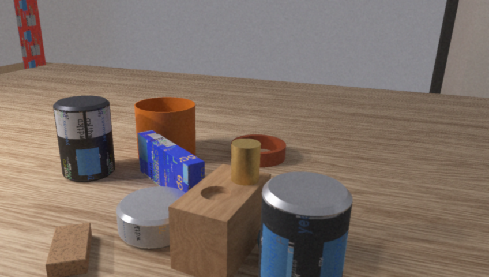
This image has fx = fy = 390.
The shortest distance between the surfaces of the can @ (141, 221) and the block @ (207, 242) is 11 mm.
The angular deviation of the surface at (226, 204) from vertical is 90 deg.
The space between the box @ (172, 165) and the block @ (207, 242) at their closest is 33 mm.
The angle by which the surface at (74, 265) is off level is 90 deg.
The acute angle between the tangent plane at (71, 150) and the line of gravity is 0 deg.
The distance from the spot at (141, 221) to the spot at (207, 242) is 86 mm.
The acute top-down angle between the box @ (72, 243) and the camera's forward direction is 17 deg.
